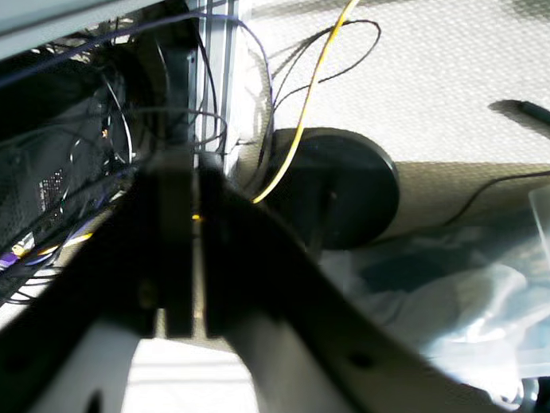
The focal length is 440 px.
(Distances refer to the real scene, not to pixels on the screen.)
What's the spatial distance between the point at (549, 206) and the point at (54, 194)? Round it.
0.66 meters
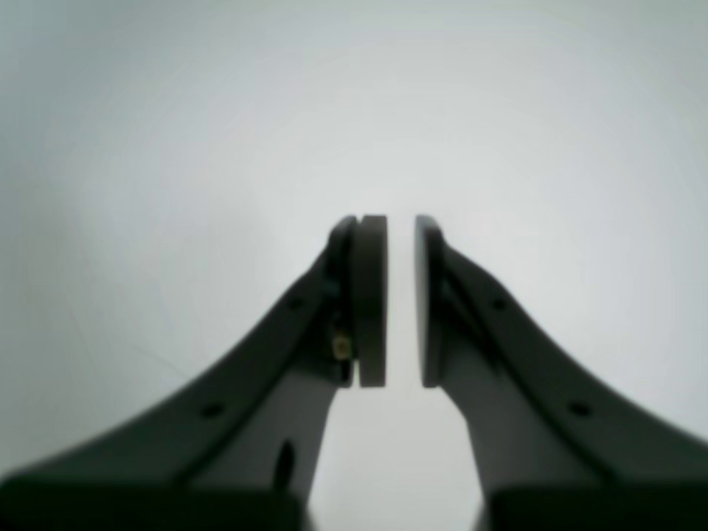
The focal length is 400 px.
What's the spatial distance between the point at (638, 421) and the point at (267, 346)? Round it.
0.06 meters
